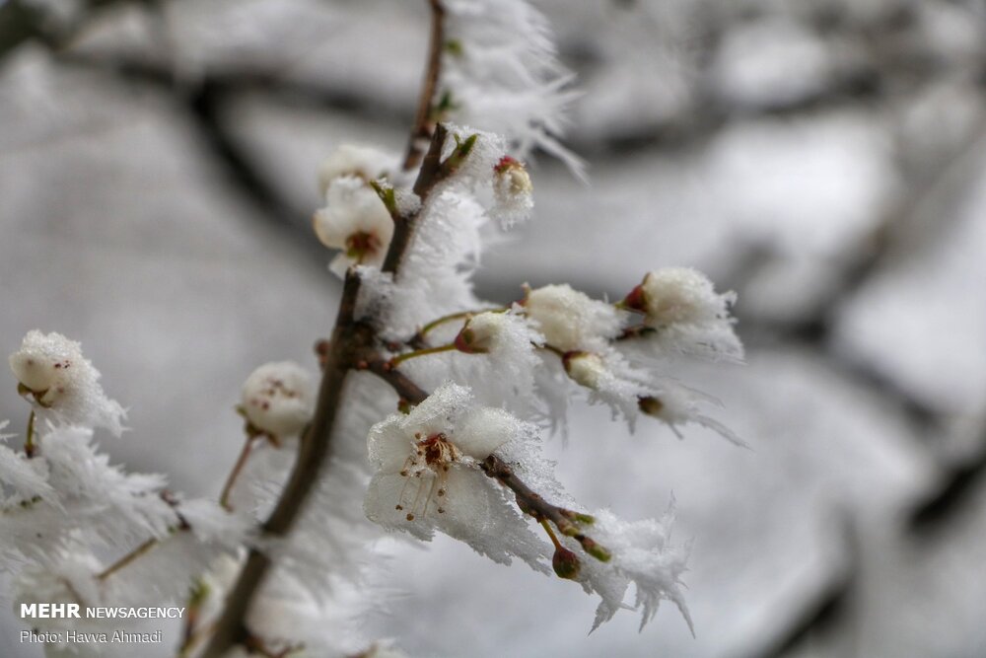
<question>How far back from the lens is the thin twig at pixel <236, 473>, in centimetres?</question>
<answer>19.7cm.</answer>
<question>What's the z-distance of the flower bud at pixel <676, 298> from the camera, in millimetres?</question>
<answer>173mm.</answer>
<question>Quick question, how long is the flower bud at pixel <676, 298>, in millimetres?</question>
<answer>12mm.</answer>
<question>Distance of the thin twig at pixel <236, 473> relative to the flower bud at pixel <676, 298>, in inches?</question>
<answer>2.6in.</answer>
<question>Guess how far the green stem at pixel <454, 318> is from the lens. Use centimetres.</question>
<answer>17.3cm.</answer>
